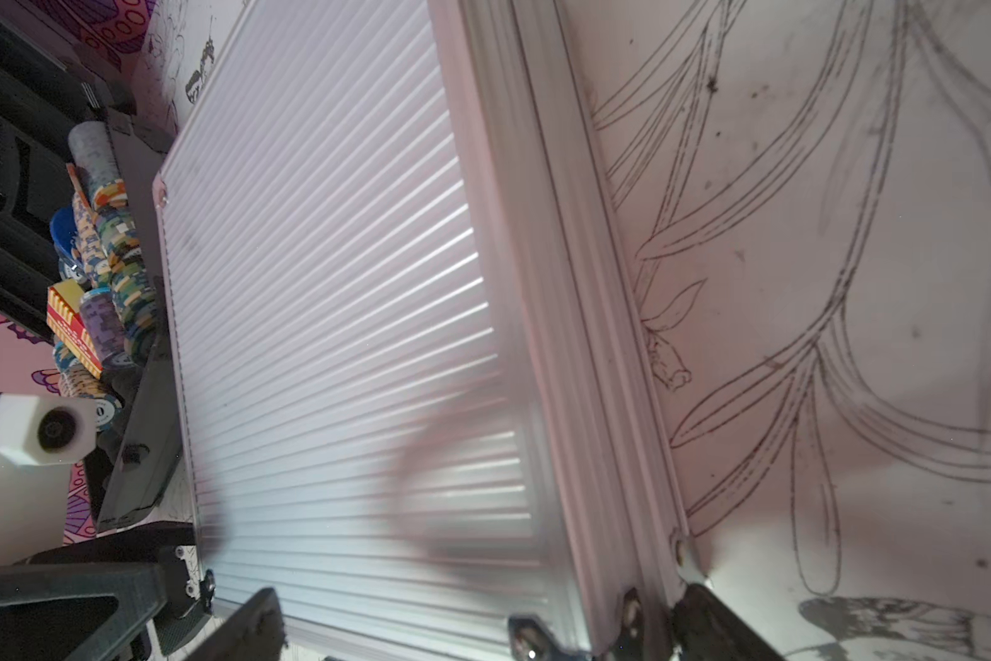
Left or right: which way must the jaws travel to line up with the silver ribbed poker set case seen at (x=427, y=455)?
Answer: left
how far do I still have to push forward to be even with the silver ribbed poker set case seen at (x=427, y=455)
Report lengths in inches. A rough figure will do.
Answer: 1
